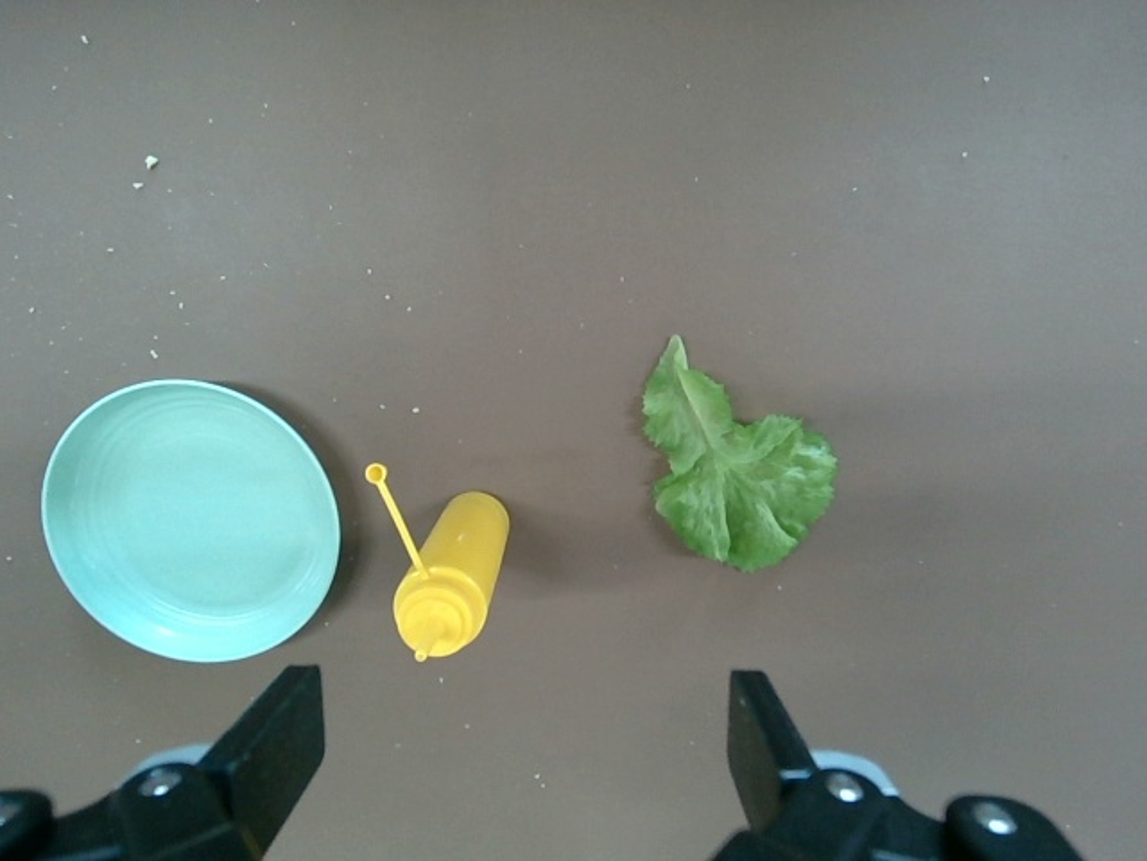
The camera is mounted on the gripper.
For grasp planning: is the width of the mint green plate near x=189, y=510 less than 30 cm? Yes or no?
yes
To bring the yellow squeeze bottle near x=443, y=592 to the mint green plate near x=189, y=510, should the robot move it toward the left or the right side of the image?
left
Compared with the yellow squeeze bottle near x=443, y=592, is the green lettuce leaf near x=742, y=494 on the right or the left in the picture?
right
